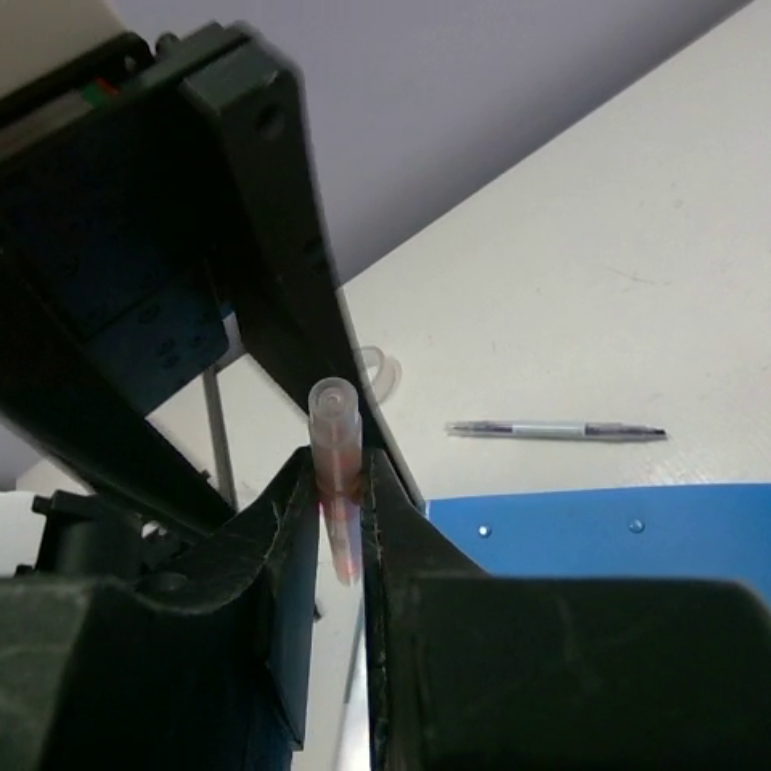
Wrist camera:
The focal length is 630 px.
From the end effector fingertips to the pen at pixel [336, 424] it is 2.6 centimetres.
